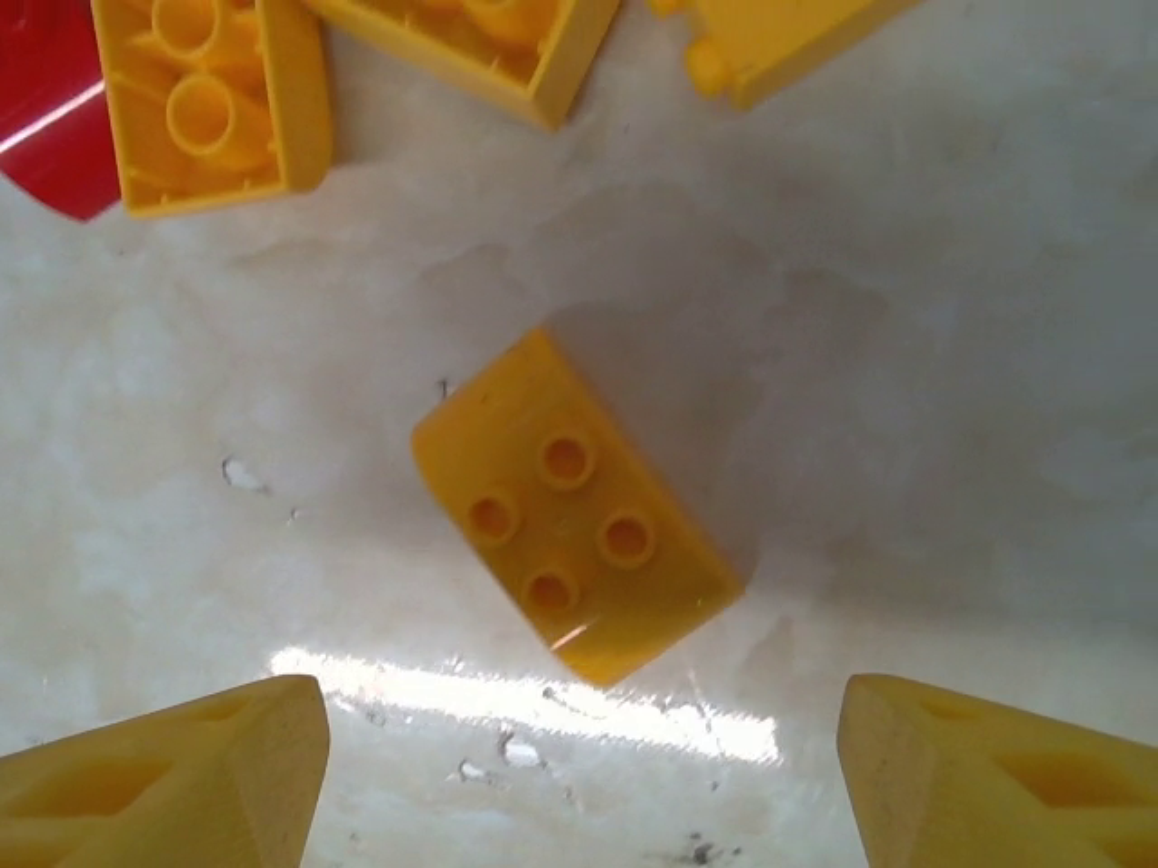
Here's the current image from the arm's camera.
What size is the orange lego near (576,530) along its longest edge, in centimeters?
Based on the photo, the length of the orange lego near (576,530) is estimated at 5.9 centimetres.

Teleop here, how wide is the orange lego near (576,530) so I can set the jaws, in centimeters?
The width across the orange lego near (576,530) works out to 3.2 centimetres.

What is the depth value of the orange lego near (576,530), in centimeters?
From where the picture was taken, the orange lego near (576,530) is about 11.8 centimetres away.

